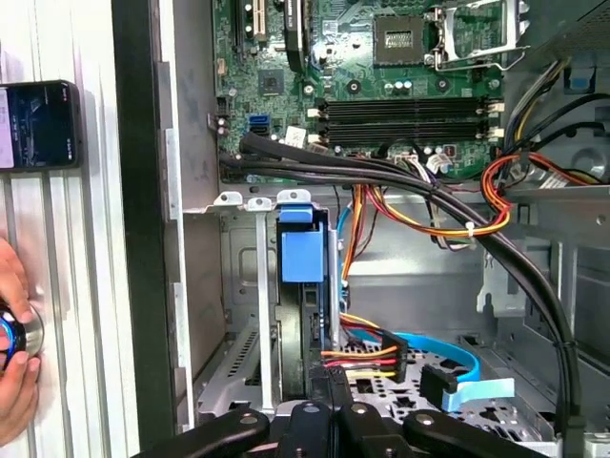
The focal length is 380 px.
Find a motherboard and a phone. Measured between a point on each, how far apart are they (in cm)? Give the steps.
Motherboard: at (334, 76), depth ≈ 32.6 cm
Phone: at (41, 133), depth ≈ 34.6 cm
Gap across the image ≈ 27.4 cm
Depth gap = 34.6 - 32.6 = 2.0 cm
Distance = √(gap across the image² + depth gap²) = √(27.4² + 2.0²) = 27.5 cm
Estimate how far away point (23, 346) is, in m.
0.36
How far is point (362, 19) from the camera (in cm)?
32.2
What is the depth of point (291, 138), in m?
0.26
